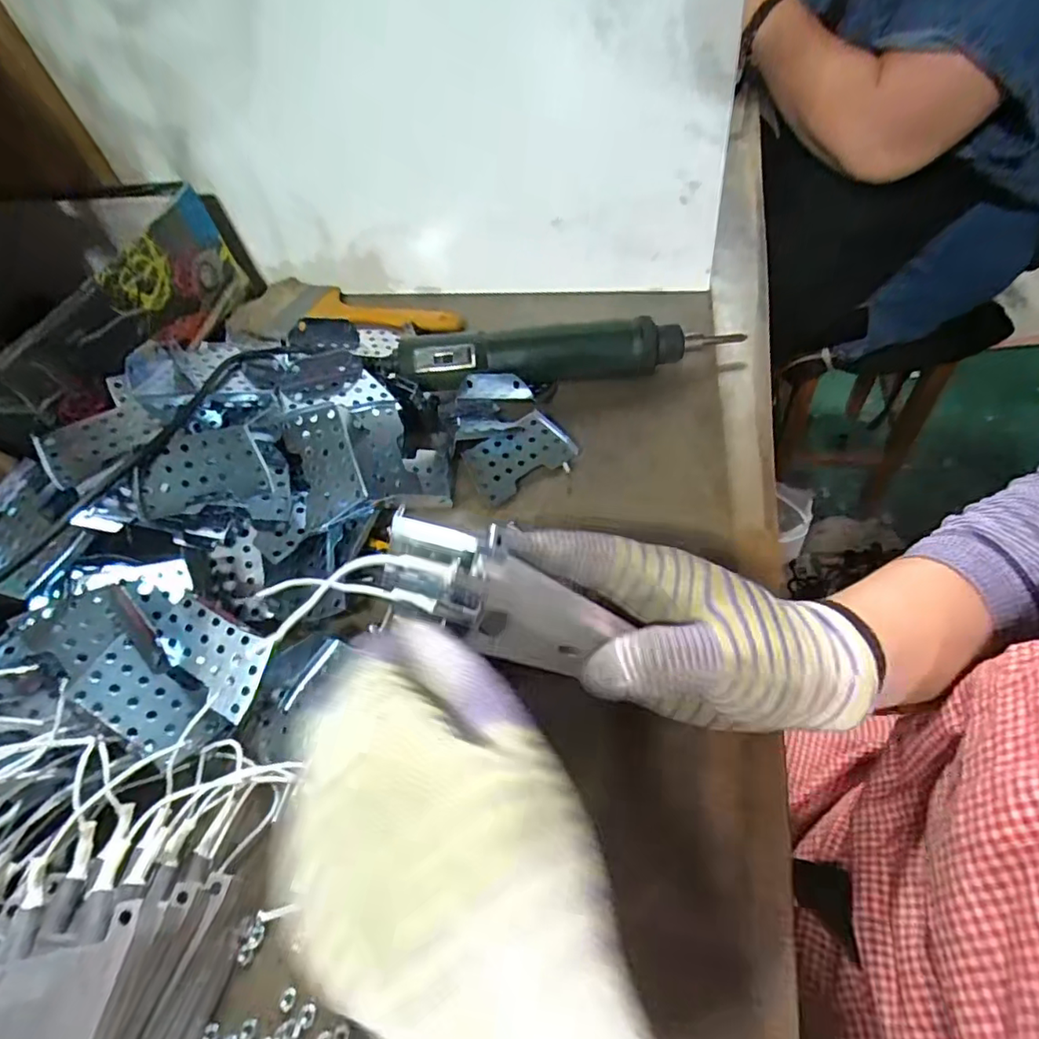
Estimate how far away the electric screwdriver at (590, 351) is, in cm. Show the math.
Edge pixels: (390, 367), (746, 337)
Physical size across the line of sight ≈ 26.0 cm
Size in pixels = sqrt((746 - 390)^2 + (367 - 337)^2) = 357 px
Focal length ≈ 570 px
Depth = focal length * physical size / size in pixels = 570 * 26.0 / 357 = 41.5 cm
